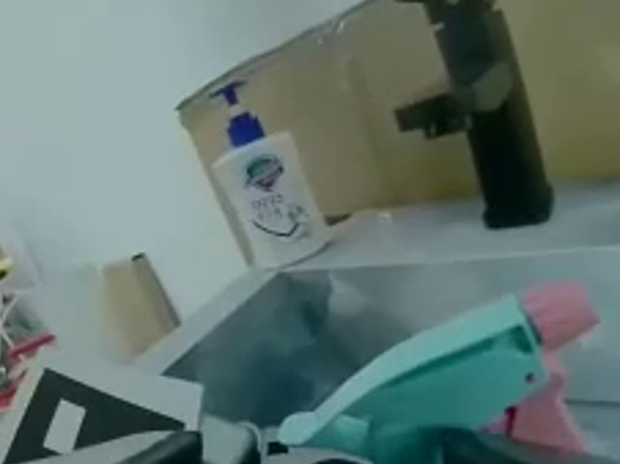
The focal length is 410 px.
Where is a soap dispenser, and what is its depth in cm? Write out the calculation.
Position in the image: (264, 185)
Endpoints: (220, 89), (301, 257)
Span in the image = √((301 - 220)² + (257 - 89)²) = 187 px
True span ≈ 17.0 cm
Distance = focal length · true span / span in the image = 410 · 17.0 / 187 = 37.3 cm
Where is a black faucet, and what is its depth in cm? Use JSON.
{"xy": [484, 102], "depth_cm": 17.6}
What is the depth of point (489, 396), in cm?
10.6
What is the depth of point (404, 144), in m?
0.413
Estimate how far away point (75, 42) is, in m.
0.679
